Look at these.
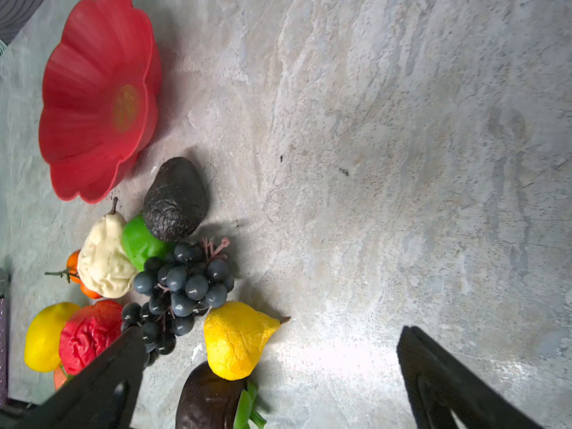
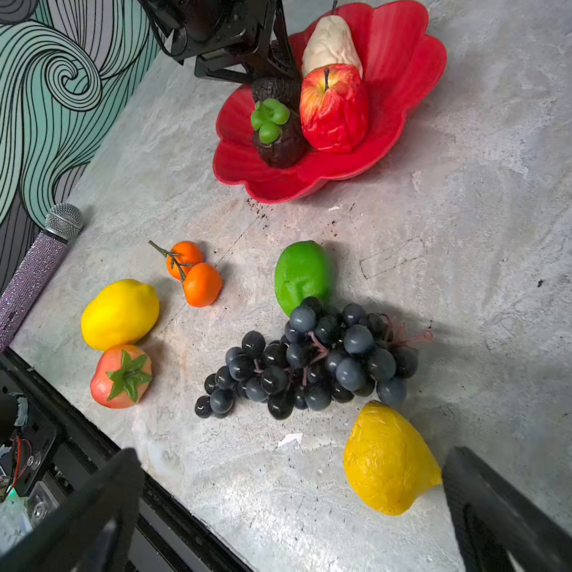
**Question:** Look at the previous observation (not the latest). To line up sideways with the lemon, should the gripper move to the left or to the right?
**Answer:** left

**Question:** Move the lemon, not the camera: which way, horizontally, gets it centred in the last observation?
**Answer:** left

